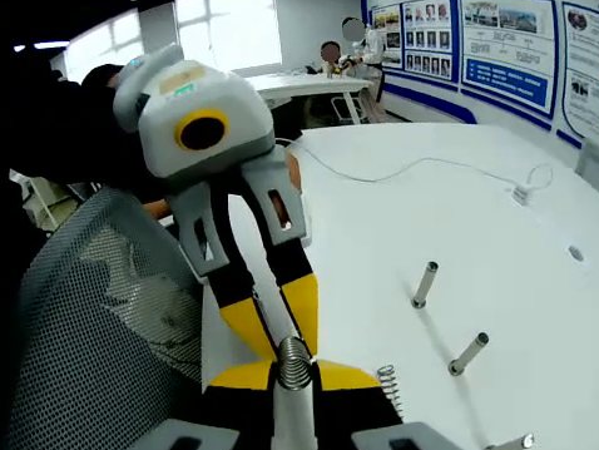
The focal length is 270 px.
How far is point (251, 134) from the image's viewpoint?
5.48 inches

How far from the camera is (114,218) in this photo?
0.760ft

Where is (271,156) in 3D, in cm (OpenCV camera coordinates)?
(-1.8, -4.4, 16.5)

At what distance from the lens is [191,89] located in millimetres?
104

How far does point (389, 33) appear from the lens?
303.7 centimetres

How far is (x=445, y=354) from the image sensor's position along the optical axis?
0.667ft

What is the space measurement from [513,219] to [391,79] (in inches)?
155.33

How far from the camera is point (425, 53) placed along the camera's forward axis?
249.7cm

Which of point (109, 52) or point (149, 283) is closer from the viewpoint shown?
point (149, 283)

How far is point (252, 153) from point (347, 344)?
0.611 ft

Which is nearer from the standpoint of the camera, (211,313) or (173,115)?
(173,115)

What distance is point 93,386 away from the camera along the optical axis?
0.437 ft

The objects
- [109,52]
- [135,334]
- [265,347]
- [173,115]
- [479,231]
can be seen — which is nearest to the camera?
[173,115]

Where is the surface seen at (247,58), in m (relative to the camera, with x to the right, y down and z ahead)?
(-0.826, -2.718, 3.632)

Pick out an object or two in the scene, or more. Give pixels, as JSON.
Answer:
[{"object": "loose spring", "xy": [391, 390]}]

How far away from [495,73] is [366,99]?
53.02 inches

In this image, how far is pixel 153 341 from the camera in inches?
8.53

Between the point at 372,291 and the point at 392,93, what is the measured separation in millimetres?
4131
